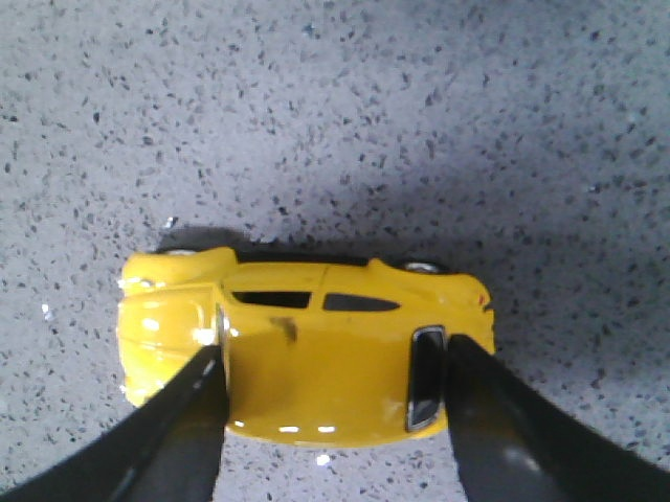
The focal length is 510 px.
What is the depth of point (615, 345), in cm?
14.9
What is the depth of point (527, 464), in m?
0.071
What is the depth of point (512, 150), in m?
0.142
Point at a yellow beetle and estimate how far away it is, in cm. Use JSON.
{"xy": [333, 342], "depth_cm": 10.9}
